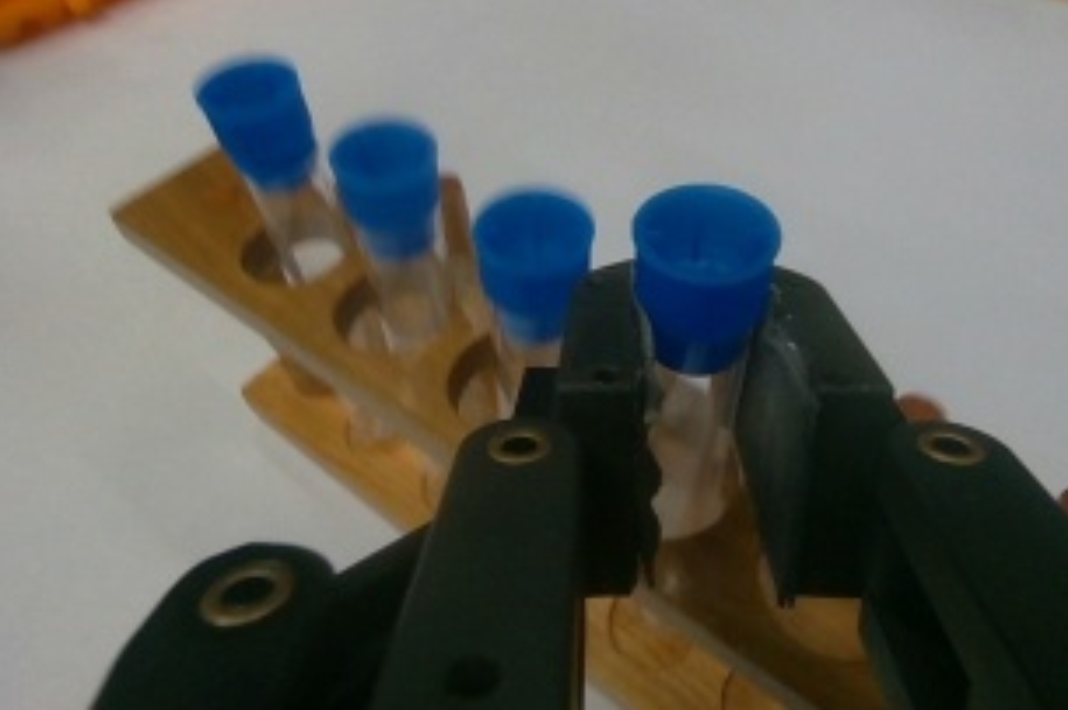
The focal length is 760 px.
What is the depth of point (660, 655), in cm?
15.9
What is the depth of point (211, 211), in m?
0.16
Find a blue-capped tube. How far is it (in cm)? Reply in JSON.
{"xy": [246, 92], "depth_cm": 12.5}
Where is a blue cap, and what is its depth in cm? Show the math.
Position in the image: (537, 229)
Edges: (534, 190), (534, 341)
Size in pixels = 341 - 190 = 151 px
Real size: about 1.8 cm
Depth = focal length * real size / size in pixels = 760 * 1.8 / 151 = 9.1 cm
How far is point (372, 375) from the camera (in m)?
0.13
